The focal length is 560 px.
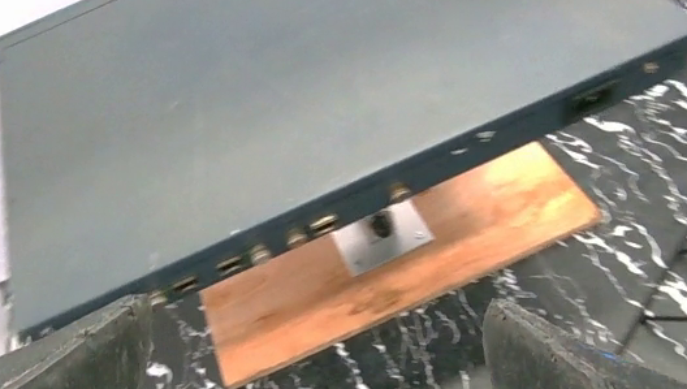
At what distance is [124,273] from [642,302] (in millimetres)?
480

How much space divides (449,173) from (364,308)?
0.278 meters

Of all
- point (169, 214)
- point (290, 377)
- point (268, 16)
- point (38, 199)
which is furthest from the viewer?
point (290, 377)

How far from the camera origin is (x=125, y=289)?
316mm

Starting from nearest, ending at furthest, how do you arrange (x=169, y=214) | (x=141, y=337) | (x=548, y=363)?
1. (x=548, y=363)
2. (x=141, y=337)
3. (x=169, y=214)

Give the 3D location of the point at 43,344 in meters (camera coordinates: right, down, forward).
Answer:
(-0.057, 0.028, 0.102)

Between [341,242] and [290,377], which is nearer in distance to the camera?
[290,377]

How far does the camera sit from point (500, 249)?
60.7cm

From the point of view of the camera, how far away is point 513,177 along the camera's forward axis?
65.9 centimetres

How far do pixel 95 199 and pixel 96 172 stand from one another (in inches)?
0.89

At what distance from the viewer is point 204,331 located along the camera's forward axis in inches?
24.84

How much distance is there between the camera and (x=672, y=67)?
36.2cm

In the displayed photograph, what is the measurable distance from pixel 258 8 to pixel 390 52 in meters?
0.116

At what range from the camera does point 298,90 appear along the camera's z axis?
0.372 meters

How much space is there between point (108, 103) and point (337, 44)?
16.7 centimetres

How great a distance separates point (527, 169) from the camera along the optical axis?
662mm

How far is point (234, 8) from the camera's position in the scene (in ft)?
1.419

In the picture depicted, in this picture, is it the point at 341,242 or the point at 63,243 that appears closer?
the point at 63,243

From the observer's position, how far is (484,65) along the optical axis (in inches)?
13.97

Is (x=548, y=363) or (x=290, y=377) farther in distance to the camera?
(x=290, y=377)

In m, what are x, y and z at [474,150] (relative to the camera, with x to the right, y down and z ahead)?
(0.079, -0.026, 0.347)

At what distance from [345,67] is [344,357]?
12.70 inches

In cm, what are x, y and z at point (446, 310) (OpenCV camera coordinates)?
(10.8, 12.2, 58.6)
